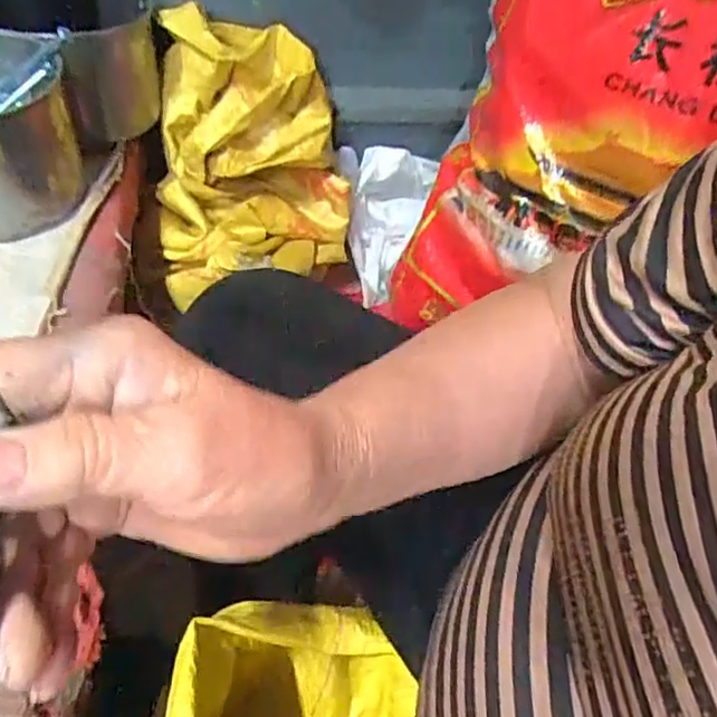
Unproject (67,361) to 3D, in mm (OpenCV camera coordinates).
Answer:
(-85, 1, 197)

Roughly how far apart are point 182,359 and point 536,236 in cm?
37.1

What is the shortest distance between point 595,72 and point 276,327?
0.29 metres

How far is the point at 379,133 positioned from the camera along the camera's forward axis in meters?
0.75

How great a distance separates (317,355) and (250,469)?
31.1 cm

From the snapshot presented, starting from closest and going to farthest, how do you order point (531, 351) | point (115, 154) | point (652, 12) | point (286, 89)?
point (531, 351)
point (652, 12)
point (115, 154)
point (286, 89)

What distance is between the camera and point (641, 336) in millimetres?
278

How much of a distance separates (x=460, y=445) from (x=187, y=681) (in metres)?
0.21

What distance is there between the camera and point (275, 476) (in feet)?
0.70

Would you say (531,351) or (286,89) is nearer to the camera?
(531,351)

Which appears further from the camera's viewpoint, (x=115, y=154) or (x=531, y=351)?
(x=115, y=154)

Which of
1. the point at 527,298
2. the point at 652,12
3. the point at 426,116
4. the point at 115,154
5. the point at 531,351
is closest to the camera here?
the point at 531,351

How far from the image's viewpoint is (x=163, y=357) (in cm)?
20.9

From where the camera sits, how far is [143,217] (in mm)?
598

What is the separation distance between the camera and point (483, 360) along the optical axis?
0.32 meters

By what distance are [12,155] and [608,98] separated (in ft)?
1.33

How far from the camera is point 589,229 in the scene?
1.626 feet

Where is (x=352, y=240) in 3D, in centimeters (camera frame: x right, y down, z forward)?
(-0.7, -12.6, 72.7)

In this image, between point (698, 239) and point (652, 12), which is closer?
point (698, 239)

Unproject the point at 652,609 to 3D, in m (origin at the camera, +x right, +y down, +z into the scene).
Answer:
(0.091, 0.078, 0.210)

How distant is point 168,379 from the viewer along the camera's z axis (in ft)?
0.67

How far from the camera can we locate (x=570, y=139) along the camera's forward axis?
0.49 meters

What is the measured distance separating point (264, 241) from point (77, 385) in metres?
0.47
